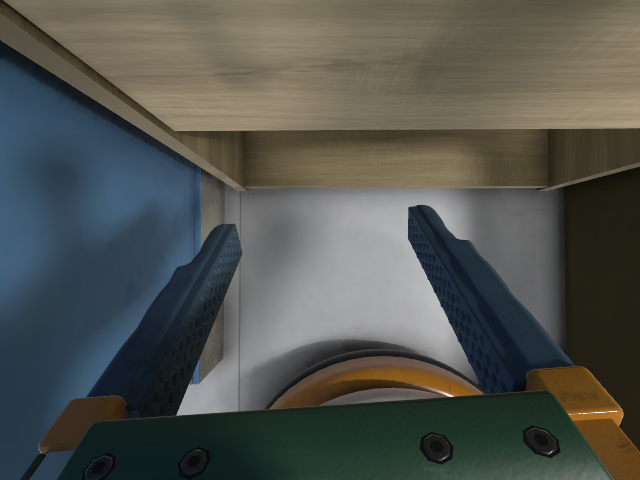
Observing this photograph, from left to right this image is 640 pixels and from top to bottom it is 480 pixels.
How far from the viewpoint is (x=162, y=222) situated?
0.36 meters

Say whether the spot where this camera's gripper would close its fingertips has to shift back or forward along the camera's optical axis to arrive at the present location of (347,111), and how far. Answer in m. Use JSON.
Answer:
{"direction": "forward", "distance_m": 0.071}

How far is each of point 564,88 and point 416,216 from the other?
138 millimetres

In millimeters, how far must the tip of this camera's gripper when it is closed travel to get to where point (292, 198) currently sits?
391

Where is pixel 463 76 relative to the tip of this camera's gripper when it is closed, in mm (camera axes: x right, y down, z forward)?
(77, -84, 22)

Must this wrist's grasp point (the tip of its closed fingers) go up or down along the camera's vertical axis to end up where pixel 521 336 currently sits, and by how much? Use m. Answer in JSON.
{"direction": "down", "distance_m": 0.027}

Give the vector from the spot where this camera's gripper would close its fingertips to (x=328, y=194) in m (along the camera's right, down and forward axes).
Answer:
(0.012, -0.067, 0.382)

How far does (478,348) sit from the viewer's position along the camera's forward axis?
0.09 m

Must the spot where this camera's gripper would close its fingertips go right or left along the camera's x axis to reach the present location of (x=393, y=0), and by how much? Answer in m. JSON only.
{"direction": "right", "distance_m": 0.026}

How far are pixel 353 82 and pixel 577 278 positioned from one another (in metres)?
0.47

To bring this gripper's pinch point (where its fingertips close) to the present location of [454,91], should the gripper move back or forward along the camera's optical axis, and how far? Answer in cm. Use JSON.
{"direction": "forward", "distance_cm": 4.0}

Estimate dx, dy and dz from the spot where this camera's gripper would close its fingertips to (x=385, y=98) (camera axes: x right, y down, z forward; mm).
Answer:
(40, -84, 50)

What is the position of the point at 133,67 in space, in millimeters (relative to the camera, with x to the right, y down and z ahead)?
(-97, -89, 181)

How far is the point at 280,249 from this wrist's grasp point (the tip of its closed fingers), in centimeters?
38.8

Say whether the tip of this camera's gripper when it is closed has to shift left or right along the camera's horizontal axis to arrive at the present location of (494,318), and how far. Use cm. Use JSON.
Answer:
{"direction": "right", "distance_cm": 4.3}

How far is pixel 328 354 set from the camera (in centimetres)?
54.4

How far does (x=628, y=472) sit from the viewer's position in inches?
2.21

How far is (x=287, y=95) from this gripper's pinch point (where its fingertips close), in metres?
0.10

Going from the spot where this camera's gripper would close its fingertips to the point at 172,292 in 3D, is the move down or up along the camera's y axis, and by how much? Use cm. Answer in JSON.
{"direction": "down", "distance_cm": 2.2}

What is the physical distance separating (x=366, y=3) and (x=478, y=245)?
479mm
